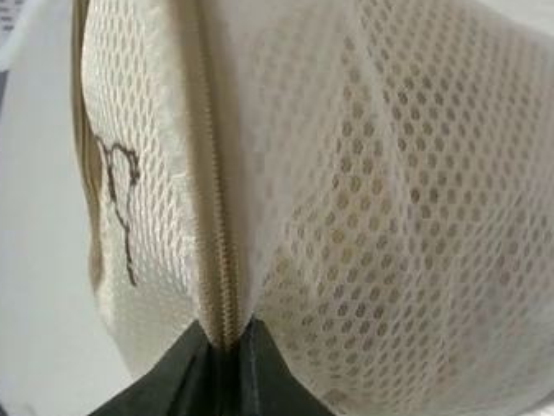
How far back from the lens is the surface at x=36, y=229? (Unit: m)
0.569 meters
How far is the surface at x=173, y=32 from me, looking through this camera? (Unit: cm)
12.3 centimeters
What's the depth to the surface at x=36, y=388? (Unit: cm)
54.5 centimeters
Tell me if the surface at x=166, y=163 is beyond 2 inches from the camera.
yes
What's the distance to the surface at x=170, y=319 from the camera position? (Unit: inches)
6.1 inches
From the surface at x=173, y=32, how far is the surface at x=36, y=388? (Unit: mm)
500 millimeters
